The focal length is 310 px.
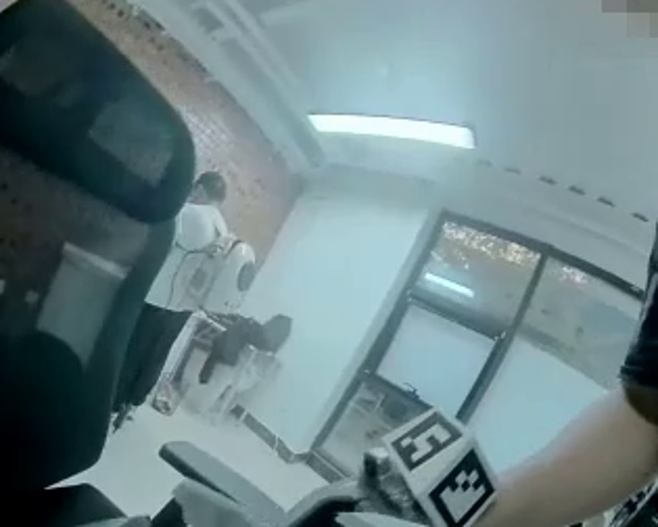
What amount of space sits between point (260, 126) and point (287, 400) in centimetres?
257.0

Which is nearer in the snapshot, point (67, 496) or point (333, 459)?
point (67, 496)

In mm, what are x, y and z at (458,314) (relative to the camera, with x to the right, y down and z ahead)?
(1154, 404, 2818)

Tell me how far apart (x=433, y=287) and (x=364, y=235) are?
0.79 meters

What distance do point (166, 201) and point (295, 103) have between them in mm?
2716

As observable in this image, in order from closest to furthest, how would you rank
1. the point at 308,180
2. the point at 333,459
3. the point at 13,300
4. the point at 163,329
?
the point at 13,300, the point at 163,329, the point at 333,459, the point at 308,180

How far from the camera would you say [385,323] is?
9.533 ft

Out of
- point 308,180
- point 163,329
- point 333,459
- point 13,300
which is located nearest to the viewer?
point 13,300

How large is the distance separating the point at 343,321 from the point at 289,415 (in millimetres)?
995

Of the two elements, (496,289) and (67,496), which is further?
(496,289)

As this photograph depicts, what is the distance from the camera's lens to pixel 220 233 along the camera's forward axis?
1720 millimetres

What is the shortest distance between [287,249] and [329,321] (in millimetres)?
931

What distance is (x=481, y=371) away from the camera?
2542 millimetres

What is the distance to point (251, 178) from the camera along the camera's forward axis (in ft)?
10.11

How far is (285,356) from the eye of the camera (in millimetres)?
2874

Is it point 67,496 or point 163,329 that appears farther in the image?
point 163,329

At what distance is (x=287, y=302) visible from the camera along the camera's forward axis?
3.12 meters

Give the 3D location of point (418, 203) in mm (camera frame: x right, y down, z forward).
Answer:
(826, -561, 3095)

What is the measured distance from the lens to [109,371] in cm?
41.3

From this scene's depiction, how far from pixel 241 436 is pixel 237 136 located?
8.756 feet

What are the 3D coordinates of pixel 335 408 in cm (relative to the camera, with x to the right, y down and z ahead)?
(9.9, 129.5, 268.7)

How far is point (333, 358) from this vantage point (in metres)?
2.73

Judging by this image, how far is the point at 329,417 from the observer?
103.81 inches
